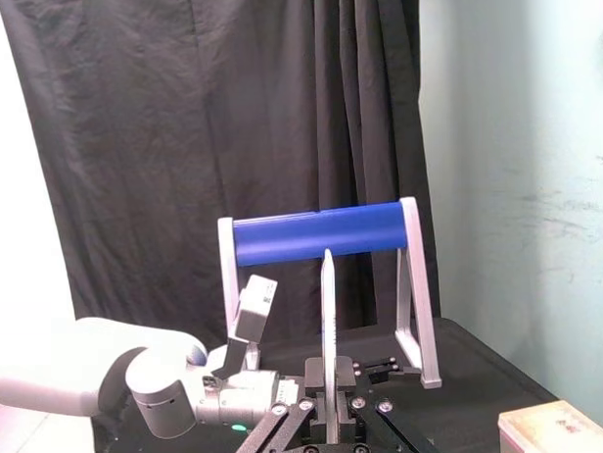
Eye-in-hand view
For this image, determine the depth of the black curtain at x=185, y=135. (Unit: meters) Reply in plain English.
The camera is separated from the black curtain at x=185, y=135 by 1.29 m.

